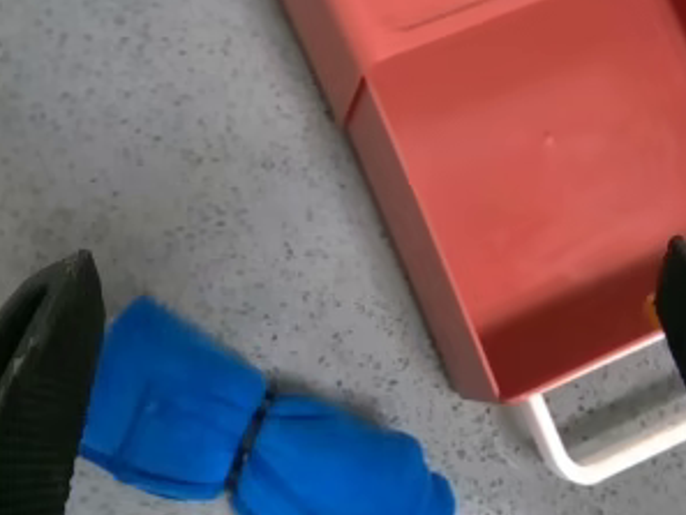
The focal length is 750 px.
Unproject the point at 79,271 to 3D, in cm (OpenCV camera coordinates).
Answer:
(-4.0, 0.2, 11.1)

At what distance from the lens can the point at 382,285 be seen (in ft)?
1.213

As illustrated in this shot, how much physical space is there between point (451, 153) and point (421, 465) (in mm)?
158

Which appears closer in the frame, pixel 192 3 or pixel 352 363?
pixel 352 363

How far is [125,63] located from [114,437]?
0.610ft

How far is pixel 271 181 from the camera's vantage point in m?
0.372

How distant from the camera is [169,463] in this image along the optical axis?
0.973 ft

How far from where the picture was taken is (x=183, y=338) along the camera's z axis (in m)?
0.316

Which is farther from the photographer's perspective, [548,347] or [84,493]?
[548,347]

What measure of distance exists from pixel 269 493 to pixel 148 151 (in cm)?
17.6

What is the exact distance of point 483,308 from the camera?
1.214 ft

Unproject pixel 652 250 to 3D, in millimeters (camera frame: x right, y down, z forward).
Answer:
(158, -3, 387)

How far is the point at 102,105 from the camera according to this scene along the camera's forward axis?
0.368 metres

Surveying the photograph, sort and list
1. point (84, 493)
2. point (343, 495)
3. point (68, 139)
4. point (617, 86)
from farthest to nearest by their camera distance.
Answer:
point (617, 86) > point (68, 139) > point (84, 493) > point (343, 495)

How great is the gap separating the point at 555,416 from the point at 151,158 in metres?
0.237

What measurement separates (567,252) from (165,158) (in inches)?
8.12

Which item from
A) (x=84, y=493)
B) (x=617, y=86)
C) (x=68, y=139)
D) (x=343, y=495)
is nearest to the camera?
(x=343, y=495)

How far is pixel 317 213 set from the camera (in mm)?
372

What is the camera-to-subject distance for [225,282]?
14.14 inches

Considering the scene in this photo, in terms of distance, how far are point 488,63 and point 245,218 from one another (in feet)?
0.486

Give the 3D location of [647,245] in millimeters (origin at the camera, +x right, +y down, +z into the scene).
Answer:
(156, -6, 388)

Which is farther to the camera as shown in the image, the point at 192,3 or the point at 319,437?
the point at 192,3

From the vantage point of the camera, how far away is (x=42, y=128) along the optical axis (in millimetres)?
362
